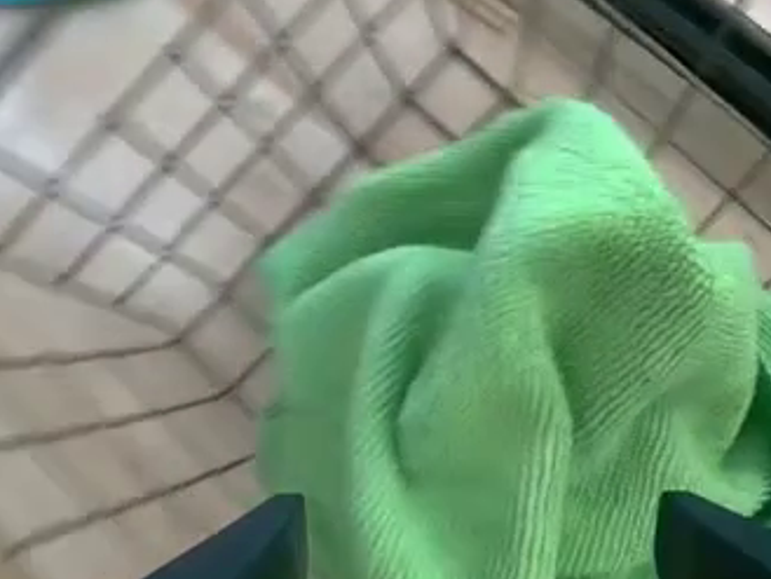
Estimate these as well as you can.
Straight-line range from the fingertips to the towel @ (547, 418): 0.053 meters.
